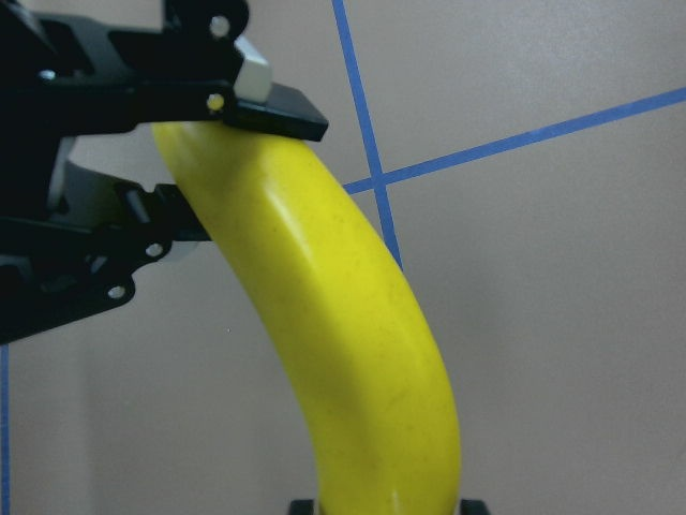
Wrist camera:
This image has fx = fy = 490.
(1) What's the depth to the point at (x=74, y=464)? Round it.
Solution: 45 cm.
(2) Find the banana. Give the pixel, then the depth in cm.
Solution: (x=343, y=323), 13 cm
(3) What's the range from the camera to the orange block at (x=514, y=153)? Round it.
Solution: No orange block in view.
